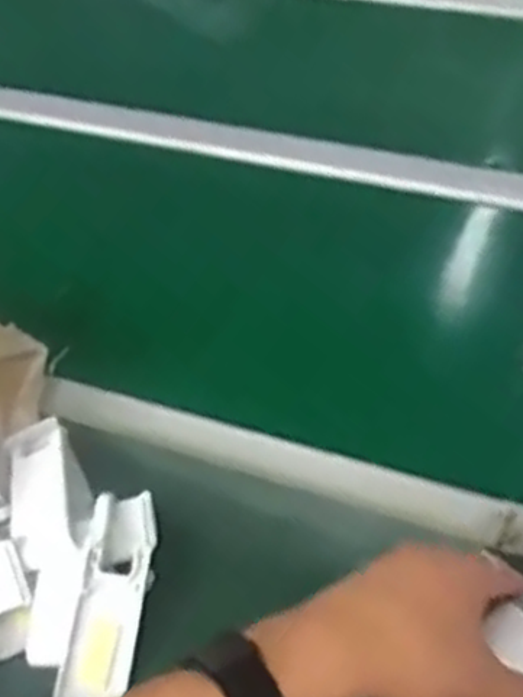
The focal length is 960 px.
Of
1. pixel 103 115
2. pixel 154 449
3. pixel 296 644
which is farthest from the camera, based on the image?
pixel 103 115

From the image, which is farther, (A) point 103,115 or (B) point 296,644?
(A) point 103,115

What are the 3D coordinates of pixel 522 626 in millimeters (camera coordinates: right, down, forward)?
(134, 143, 506)

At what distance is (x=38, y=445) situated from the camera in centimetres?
67.3

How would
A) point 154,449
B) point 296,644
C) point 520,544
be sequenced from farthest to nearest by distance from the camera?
point 154,449 > point 520,544 > point 296,644

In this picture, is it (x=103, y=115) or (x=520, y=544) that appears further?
(x=103, y=115)

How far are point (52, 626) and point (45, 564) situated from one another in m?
0.038

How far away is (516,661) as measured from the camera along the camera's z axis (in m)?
0.495

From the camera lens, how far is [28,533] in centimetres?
61.3

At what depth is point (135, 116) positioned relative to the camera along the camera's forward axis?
1.108 m

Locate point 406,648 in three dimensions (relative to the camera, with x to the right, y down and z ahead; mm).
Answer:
(62, 128, 422)

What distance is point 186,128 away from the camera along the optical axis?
1.083m

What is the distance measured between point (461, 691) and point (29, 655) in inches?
10.61

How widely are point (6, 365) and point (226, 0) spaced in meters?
0.808

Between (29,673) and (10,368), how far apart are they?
21.6 cm

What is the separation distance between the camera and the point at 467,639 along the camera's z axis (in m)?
0.441

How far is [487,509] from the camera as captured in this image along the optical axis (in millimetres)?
624

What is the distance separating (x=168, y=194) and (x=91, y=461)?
0.339 m

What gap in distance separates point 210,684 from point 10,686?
24.3cm

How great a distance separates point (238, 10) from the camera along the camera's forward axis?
1333 millimetres

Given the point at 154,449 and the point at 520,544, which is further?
the point at 154,449

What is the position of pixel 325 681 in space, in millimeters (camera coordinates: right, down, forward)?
(26, 136, 405)

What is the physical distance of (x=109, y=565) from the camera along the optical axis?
1.957 ft
